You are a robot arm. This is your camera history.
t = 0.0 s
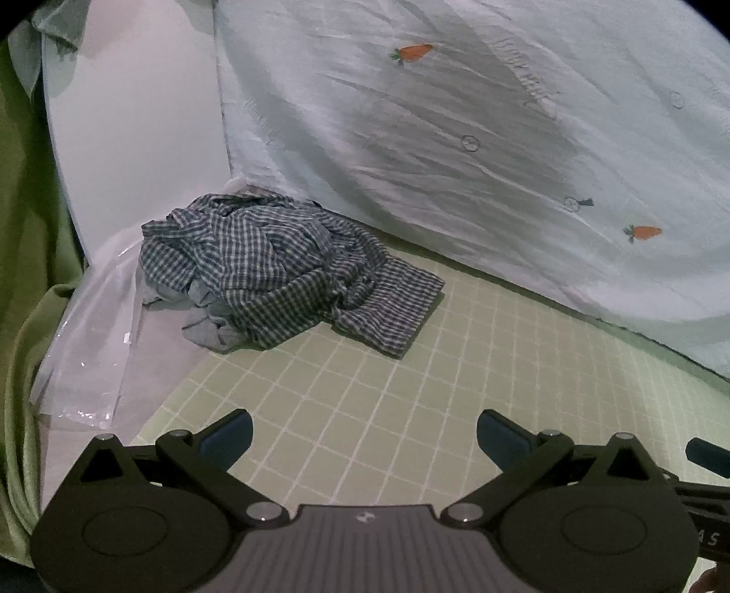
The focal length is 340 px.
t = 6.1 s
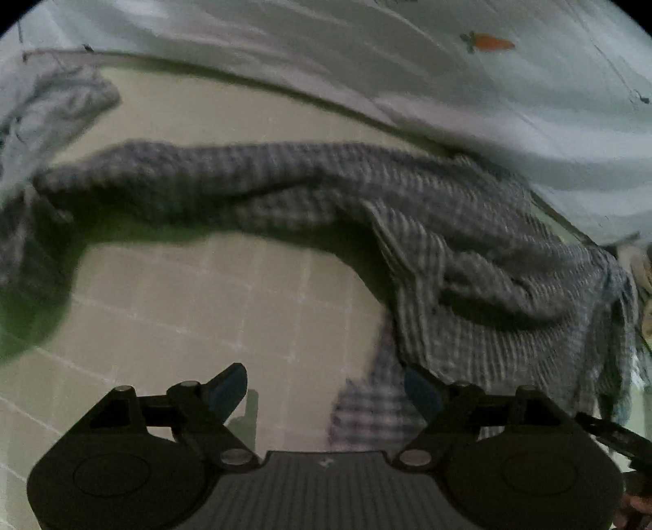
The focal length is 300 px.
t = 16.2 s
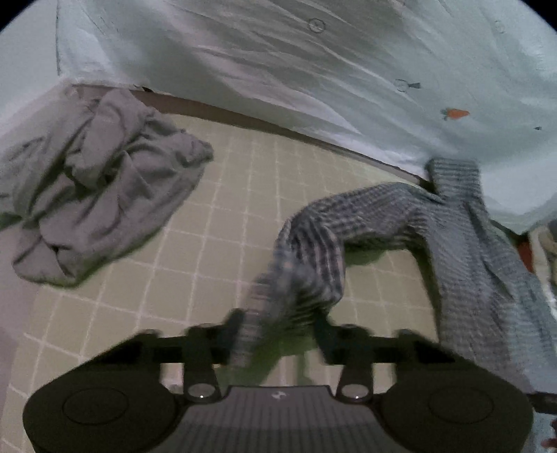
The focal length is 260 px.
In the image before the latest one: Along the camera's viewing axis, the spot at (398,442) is 181 mm out.
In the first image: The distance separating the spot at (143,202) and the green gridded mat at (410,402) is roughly 613 mm.
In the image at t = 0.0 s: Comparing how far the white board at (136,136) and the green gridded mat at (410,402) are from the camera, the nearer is the green gridded mat.
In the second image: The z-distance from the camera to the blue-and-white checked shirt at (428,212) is 255 mm.
